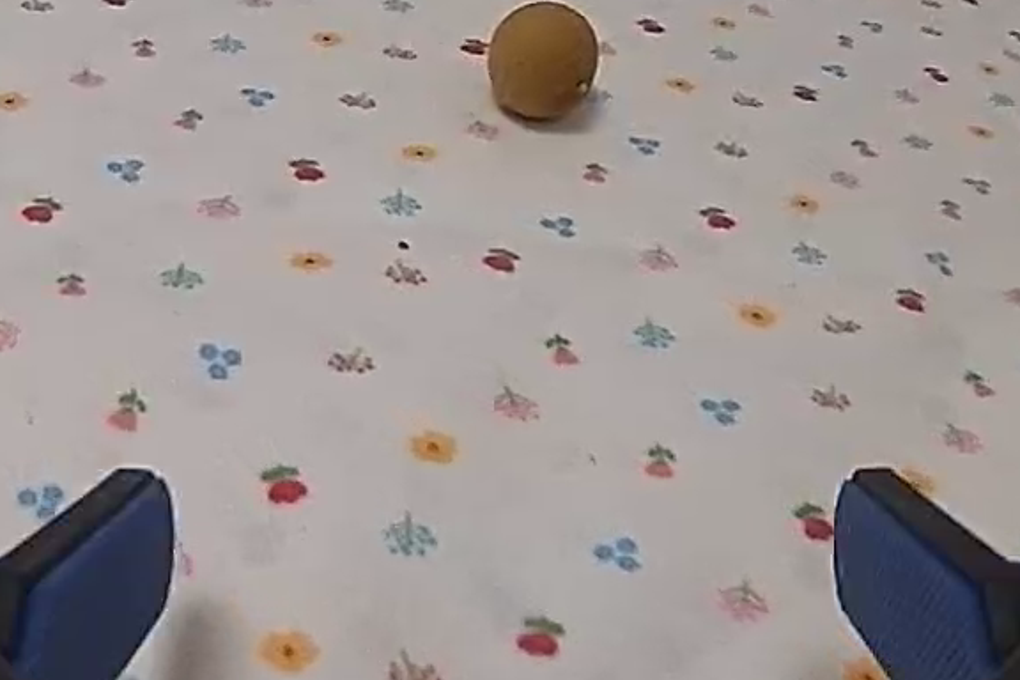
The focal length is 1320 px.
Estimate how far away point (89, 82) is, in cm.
28.3
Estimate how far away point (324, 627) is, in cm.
18.2
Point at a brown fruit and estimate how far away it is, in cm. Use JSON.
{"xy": [546, 55], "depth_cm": 29.8}
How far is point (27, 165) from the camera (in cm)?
25.4
